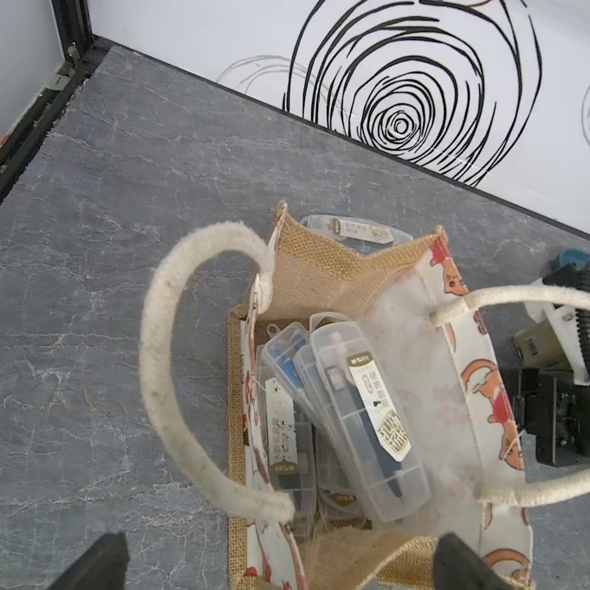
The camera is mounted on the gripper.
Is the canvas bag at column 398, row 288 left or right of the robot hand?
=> The answer is right.
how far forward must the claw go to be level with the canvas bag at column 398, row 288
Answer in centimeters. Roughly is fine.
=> 22 cm in the pointing direction.
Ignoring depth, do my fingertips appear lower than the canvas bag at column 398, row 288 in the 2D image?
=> Yes.
